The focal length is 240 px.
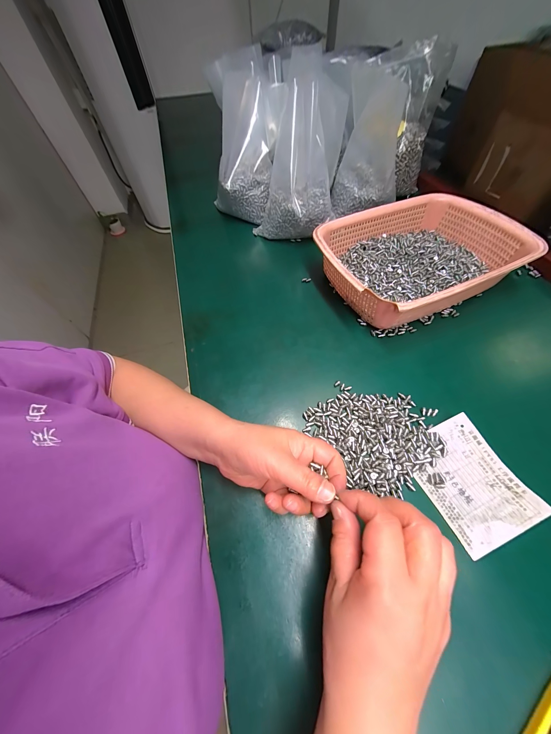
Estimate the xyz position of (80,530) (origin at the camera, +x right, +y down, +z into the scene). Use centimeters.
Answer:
(-12.6, 10.6, 15.6)

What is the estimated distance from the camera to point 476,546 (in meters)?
0.223

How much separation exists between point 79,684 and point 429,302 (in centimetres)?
41.6

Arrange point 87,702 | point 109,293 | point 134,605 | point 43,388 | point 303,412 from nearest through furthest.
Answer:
point 87,702, point 134,605, point 43,388, point 303,412, point 109,293

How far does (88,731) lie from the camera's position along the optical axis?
120 mm

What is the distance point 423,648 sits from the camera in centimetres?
13.2

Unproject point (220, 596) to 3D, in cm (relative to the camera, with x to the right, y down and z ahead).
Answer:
(-4.8, 20.0, 21.0)

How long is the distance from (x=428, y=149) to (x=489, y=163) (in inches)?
6.17

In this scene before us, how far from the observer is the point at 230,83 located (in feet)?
1.284

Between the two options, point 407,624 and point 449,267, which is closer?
point 407,624

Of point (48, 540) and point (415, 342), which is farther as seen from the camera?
point (415, 342)

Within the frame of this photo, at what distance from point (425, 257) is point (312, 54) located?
1.421 ft

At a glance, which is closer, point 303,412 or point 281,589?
point 281,589

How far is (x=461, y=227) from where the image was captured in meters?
0.429

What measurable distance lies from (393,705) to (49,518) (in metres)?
0.222

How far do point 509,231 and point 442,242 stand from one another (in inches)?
3.47

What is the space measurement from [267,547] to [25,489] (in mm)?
194

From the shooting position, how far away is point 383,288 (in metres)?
0.364

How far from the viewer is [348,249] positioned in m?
0.440

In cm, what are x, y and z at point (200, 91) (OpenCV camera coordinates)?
(-34.7, -127.9, 112.0)

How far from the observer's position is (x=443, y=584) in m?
0.146

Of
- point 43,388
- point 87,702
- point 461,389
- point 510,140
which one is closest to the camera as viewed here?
point 87,702

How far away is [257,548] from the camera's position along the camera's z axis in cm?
23.0
